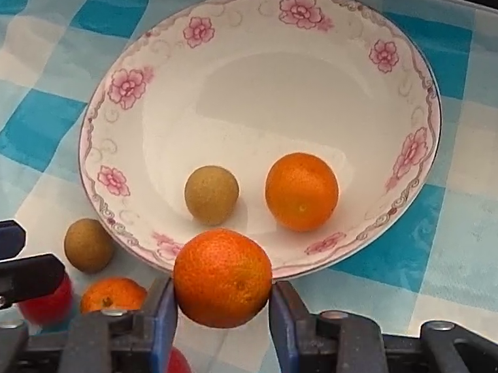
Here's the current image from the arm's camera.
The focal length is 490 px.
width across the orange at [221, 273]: 0.028 m
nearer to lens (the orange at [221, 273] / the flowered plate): the orange
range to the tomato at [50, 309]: 0.217 m
